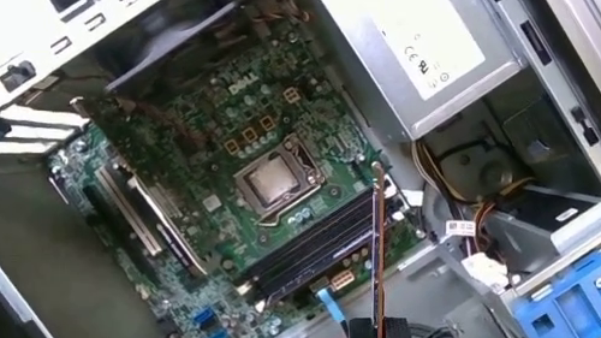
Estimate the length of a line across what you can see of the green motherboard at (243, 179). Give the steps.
True span: about 24.1 cm
Edge pixels: (118, 261), (348, 111)
Span in the image = sqrt((348 - 118)^2 + (261 - 111)^2) = 275 px
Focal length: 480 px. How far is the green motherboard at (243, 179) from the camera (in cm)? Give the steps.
Distance = focal length * true span / span in the image = 480 * 24.1 / 275 = 42.1 cm
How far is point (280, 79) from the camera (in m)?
0.408
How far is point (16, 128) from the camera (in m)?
0.313
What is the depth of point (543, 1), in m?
0.256
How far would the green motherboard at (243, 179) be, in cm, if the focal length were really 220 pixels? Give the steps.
Distance = focal length * true span / span in the image = 220 * 24.1 / 275 = 19.3 cm
